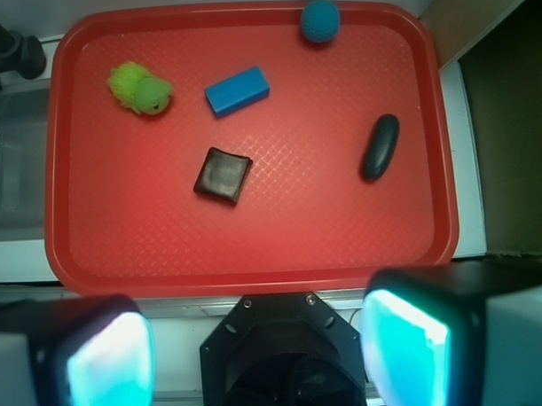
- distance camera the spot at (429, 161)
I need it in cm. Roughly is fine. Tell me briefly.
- It's roughly 30 cm from the lens.
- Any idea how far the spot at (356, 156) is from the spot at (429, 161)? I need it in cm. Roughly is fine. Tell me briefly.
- Roughly 8 cm in a straight line.
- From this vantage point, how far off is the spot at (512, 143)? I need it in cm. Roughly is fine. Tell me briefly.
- Roughly 27 cm.
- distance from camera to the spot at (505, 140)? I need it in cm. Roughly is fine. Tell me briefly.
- It's about 27 cm away.
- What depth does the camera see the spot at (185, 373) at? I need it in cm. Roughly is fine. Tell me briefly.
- Close to 27 cm.
